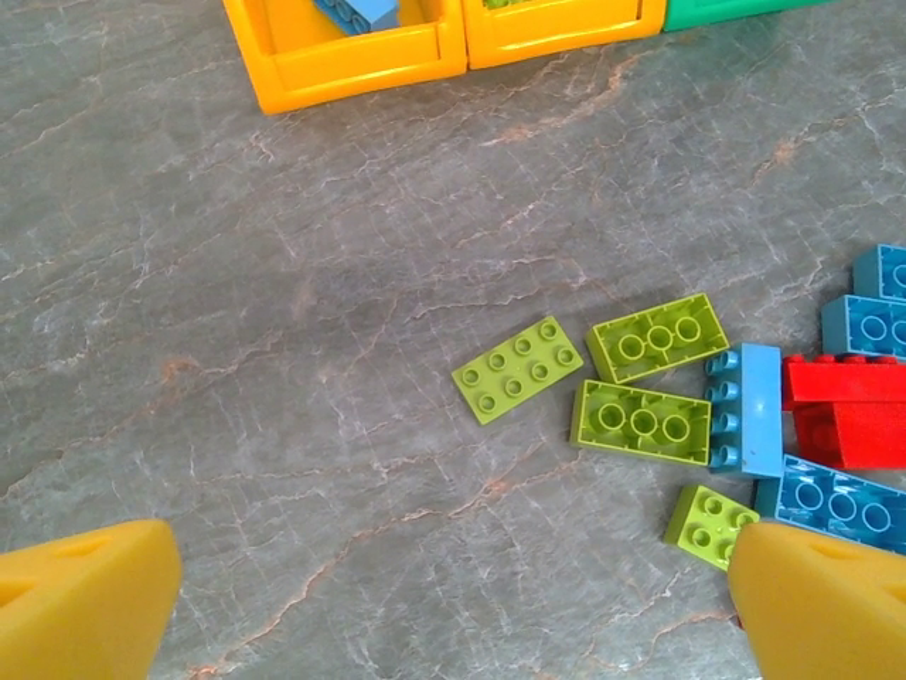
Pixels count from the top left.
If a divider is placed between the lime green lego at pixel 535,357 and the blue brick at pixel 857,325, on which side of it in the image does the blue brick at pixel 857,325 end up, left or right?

right

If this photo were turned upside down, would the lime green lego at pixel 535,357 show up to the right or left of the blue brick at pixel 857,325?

right

